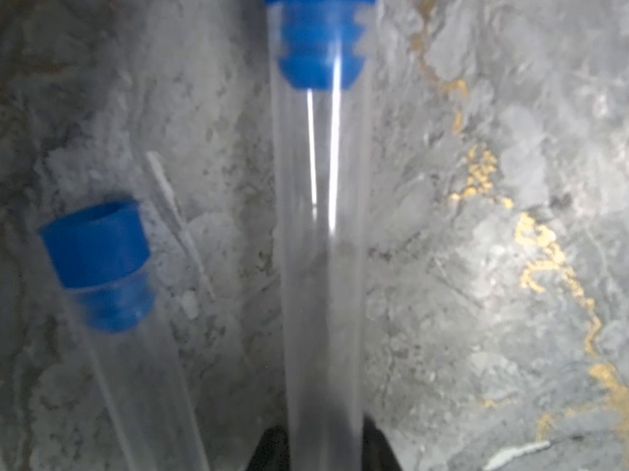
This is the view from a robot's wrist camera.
Hit the tube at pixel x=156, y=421 from its right side, as seen in the image: would it move toward the picture's middle?
[A] yes
[B] no
Answer: B
In the camera image, if the gripper moves a little to the left, is it moving away from or toward the tube?
[A] toward
[B] away from
Answer: A
